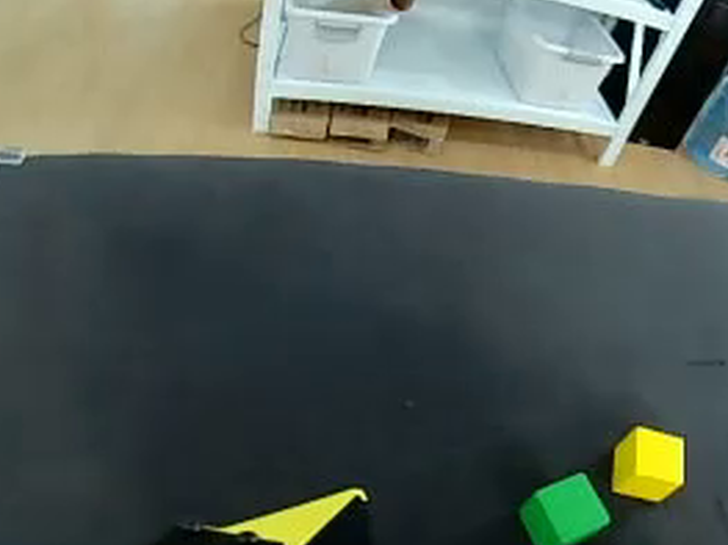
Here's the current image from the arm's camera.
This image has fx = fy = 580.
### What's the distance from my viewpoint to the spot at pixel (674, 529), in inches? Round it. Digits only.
11

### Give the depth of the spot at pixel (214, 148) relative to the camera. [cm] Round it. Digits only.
156

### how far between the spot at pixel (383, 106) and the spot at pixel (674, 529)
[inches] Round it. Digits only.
60

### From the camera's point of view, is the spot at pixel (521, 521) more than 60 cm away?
No.

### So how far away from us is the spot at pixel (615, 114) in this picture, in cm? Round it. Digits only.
169

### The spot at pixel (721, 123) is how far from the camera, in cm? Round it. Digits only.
174

